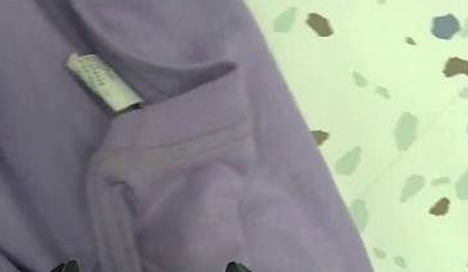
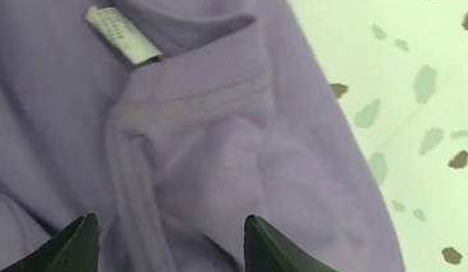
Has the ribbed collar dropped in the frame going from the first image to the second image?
no
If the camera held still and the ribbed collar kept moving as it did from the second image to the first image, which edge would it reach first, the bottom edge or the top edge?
the bottom edge
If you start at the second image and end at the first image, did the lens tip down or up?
up
